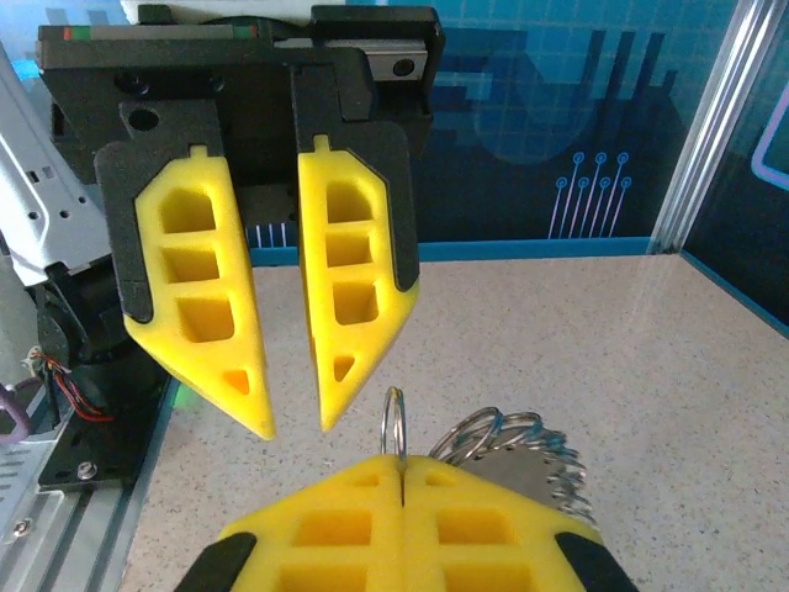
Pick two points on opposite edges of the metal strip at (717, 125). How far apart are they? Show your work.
True size ≈ 5.3 cm
Edge pixels: (696, 116), (731, 131)
Apparent size = √((731 - 696)² + (131 - 116)²) = 38 px
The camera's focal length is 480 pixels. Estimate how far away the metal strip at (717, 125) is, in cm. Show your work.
Depth = focal length · true size / apparent size = 480 · 5.3 / 38 = 66.9 cm
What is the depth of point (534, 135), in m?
0.706
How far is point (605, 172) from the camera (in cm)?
75.7
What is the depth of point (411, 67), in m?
0.134
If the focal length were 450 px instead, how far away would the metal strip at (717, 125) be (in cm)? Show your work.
Depth = focal length · true size / apparent size = 450 · 5.3 / 38 = 62.8 cm
